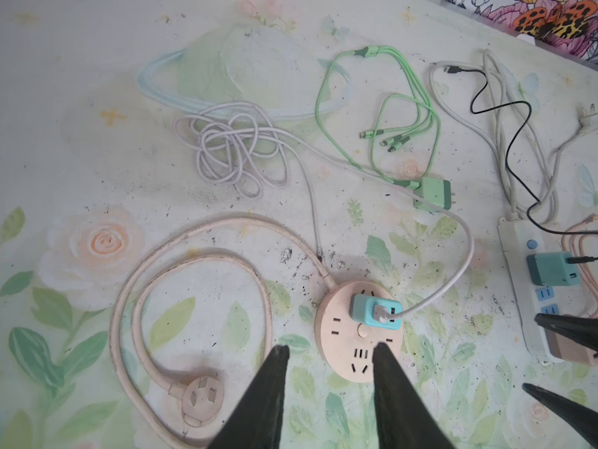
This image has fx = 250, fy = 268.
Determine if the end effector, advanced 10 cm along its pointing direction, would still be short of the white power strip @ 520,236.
Yes

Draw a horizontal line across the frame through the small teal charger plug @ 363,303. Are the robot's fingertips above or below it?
Below

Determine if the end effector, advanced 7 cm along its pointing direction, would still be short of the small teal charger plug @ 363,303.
Yes

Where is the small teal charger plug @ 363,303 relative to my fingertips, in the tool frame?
Right by 3.5 cm / down by 9.8 cm / forward by 12.7 cm

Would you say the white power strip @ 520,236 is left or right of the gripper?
Right

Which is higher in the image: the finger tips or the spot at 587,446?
The finger tips

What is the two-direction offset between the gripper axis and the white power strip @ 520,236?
Right by 28.6 cm / down by 10.5 cm

